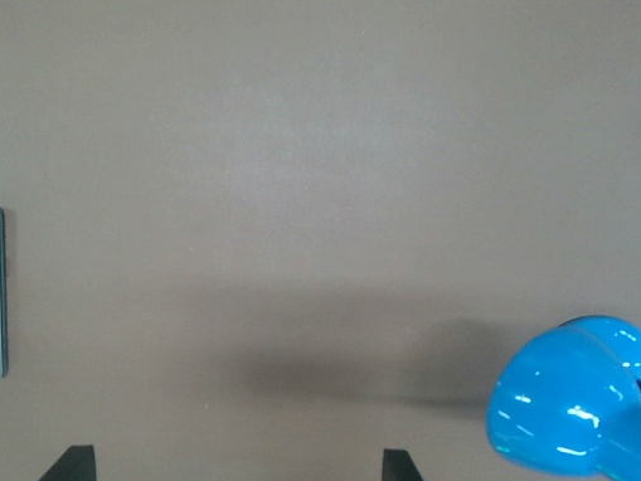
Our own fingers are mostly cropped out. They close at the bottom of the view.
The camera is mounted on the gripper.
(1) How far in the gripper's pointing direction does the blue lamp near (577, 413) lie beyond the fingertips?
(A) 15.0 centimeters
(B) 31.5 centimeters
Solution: A
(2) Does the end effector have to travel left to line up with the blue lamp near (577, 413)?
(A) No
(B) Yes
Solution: A
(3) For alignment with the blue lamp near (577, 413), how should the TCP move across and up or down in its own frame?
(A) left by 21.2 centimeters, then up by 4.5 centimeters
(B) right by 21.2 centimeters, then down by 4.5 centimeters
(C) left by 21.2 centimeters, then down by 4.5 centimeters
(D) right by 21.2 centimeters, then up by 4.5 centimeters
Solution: B
